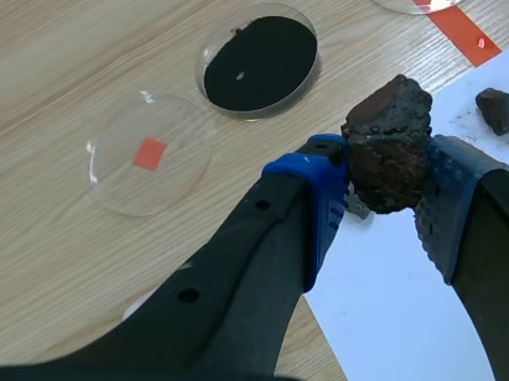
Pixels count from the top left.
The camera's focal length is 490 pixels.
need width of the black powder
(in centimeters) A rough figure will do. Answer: 8 centimetres
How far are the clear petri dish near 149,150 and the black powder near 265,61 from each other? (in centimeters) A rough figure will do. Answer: 10 centimetres
